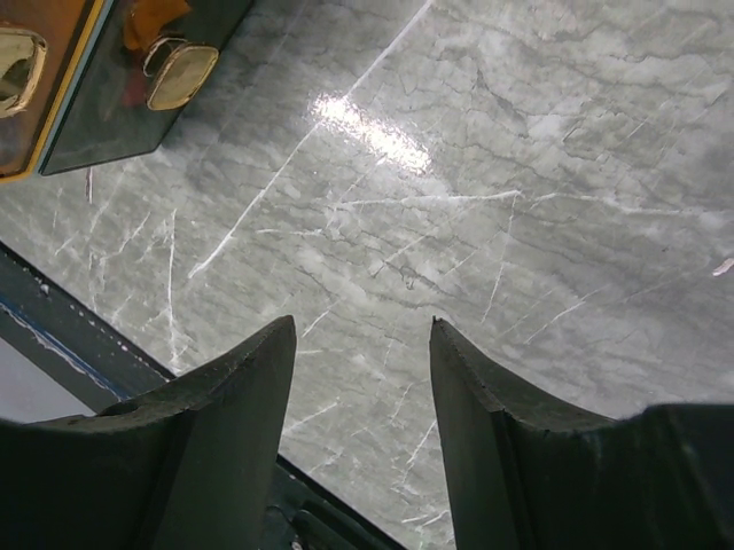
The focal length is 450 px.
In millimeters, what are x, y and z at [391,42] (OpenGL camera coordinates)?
(7, 99, -193)

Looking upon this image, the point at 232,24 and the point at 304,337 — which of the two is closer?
the point at 232,24

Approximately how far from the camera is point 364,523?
33.6 centimetres

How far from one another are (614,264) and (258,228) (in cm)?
18.8

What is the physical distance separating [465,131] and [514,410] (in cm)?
14.8

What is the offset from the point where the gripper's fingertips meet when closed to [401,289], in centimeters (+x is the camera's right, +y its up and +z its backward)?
(1.9, 1.0, -9.1)

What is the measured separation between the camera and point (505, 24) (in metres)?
0.173

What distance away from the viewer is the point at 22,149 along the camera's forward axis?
192 millimetres

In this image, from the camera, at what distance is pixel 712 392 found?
19.4cm

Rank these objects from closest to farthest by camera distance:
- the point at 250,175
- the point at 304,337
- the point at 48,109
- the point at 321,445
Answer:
the point at 48,109, the point at 250,175, the point at 304,337, the point at 321,445

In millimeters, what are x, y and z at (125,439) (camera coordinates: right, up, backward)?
(-29, -19, -52)

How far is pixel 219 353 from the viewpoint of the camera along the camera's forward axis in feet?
1.079

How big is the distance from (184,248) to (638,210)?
263mm

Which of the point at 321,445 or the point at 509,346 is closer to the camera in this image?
the point at 509,346

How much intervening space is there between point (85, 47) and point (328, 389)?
0.720 feet

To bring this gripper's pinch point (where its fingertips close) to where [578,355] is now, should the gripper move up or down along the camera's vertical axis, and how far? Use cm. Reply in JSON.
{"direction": "down", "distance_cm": 2.1}

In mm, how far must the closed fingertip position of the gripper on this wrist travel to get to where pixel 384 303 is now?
100

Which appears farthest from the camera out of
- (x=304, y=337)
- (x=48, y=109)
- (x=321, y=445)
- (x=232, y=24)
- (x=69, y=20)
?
(x=321, y=445)

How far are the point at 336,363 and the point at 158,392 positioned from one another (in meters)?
0.200

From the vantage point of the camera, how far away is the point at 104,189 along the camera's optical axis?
0.312 meters

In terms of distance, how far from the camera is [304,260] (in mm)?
261

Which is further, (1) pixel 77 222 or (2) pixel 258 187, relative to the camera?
(1) pixel 77 222

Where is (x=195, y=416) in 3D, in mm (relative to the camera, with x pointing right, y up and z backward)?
(-29, -23, -71)

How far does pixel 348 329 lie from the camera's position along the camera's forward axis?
268 millimetres

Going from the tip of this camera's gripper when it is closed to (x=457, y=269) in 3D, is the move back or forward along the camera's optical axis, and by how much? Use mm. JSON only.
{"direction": "forward", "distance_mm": 74}

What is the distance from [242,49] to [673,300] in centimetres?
23.1

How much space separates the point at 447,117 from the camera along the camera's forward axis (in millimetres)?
196
